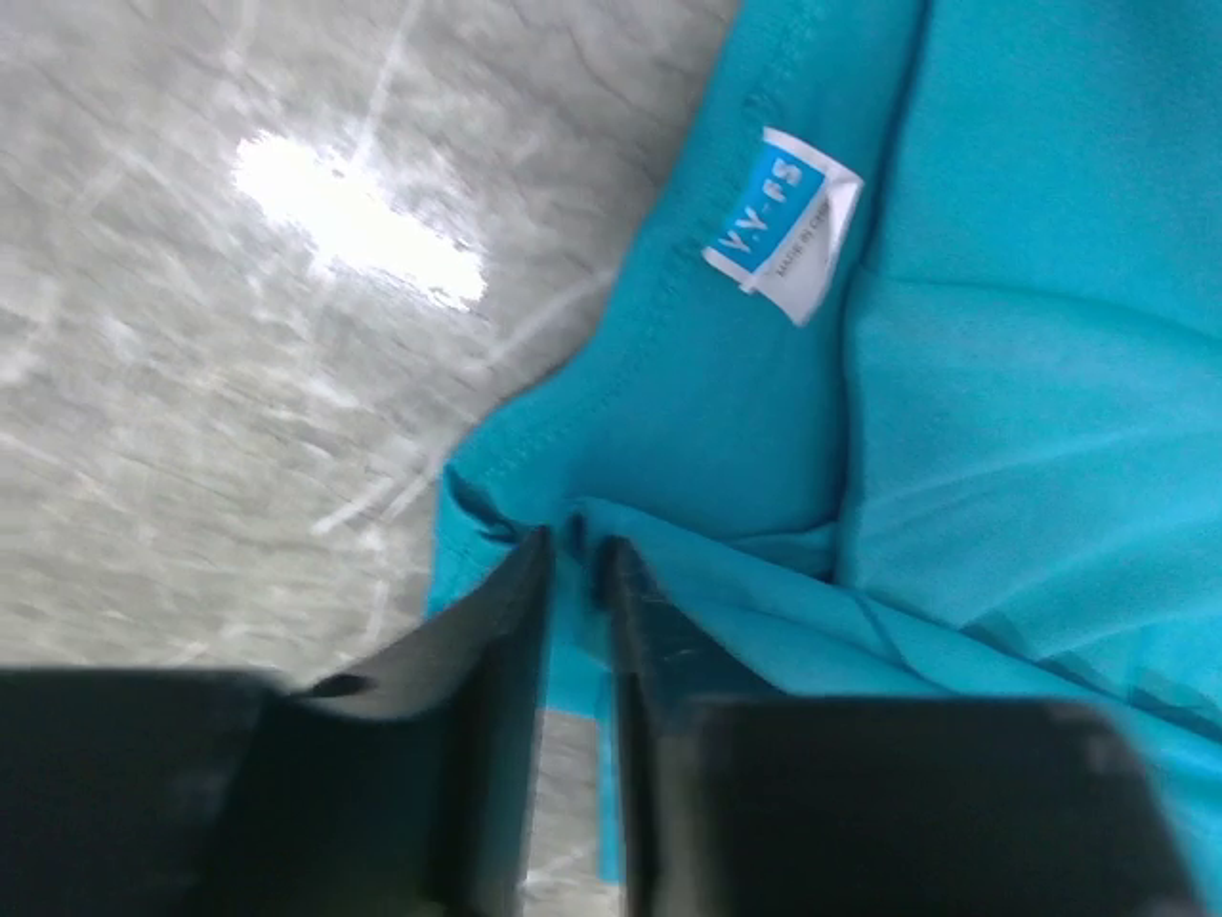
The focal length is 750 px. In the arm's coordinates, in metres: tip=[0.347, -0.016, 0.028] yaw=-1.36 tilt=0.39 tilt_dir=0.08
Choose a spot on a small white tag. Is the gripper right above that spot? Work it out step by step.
Small white tag: at (778, 243)
Going straight down, the gripper lands at: (578, 515)
Gap right in the picture ~ 0.035 m
Gap up in the picture ~ 0.059 m
Picture right, in the arm's axes = (cos(yaw), sin(yaw)) = (cos(-1.36), sin(-1.36)) = (0.209, -0.978)
Picture up, in the arm's axes = (-sin(yaw), cos(yaw)) = (0.978, 0.209)
Move = gap right * picture right + gap up * picture up = 0.035 * (0.209, -0.978) + 0.059 * (0.978, 0.209) = (0.065, -0.022) m
New position = tip + move = (0.347, -0.016) + (0.065, -0.022) = (0.412, -0.038) m
Length of the move = sqrt(0.065**2 + (-0.022)**2) = 0.069 m
Lined up (within 0.02 m)? 0.069 >= 0.02, so no
